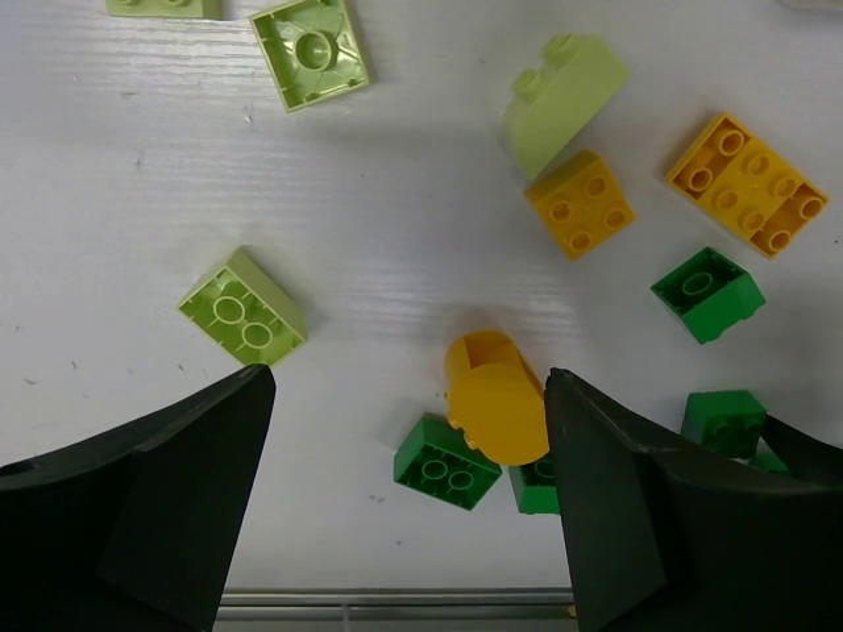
Nudging the small green brick at (709, 292) so it sits further from the image's vertical centre line means moving it which way, left or right?
Right
Reading the picture downward from its upper edge, which comes last, the dark green brick at (534, 486) or the small green brick at (709, 292)?
The dark green brick
Scanning the photo from top to bottom, which of the small green brick at (709, 292) or the dark green brick at (534, 486) would you reach last?
The dark green brick
